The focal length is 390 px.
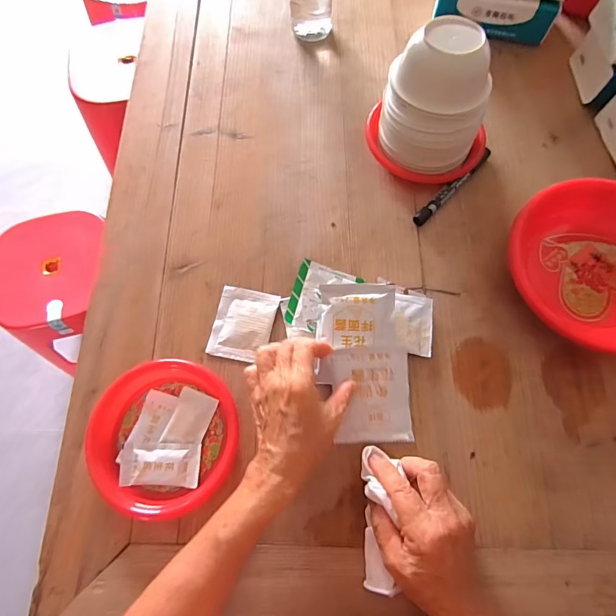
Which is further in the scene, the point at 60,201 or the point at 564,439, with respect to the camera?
the point at 60,201

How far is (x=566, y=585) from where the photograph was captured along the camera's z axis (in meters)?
0.35

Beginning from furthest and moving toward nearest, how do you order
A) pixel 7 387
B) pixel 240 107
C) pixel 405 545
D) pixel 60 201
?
pixel 60 201, pixel 7 387, pixel 240 107, pixel 405 545

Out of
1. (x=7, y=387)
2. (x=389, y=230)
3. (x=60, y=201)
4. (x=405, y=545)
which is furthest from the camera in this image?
(x=60, y=201)

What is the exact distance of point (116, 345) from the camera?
42.7 cm

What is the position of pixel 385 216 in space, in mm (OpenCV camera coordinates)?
(93, -110, 471)

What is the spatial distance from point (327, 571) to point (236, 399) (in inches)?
7.05

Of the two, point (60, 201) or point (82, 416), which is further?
point (60, 201)

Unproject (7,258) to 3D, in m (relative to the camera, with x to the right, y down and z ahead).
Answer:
(-0.660, -0.110, 0.861)

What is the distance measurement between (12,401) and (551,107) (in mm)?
1489

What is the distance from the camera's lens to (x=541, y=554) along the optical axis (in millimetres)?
357

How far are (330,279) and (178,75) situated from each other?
383 millimetres

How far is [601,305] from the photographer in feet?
1.36

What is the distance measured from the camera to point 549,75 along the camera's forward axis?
546 mm

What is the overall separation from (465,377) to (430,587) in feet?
0.62

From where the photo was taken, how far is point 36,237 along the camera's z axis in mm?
874

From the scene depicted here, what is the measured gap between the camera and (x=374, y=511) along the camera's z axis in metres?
0.34

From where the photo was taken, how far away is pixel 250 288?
446 mm

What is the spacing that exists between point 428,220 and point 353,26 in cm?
34.0

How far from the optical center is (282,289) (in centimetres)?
44.8

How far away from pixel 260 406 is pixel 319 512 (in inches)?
4.81

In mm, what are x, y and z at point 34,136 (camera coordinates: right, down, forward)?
(-1242, -780, 1783)

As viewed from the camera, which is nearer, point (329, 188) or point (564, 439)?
point (564, 439)
